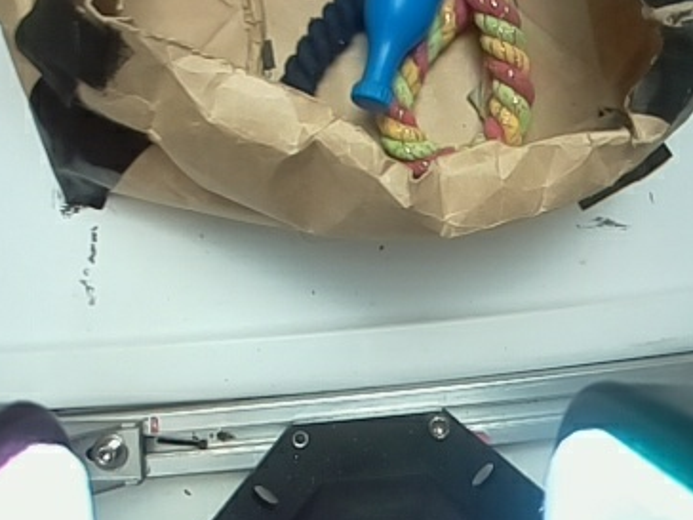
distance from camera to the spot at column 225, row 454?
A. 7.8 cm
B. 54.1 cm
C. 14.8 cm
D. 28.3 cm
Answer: D. 28.3 cm
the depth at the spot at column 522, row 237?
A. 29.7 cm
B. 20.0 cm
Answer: A. 29.7 cm
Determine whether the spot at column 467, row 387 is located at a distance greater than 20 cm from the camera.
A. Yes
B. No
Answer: A. Yes
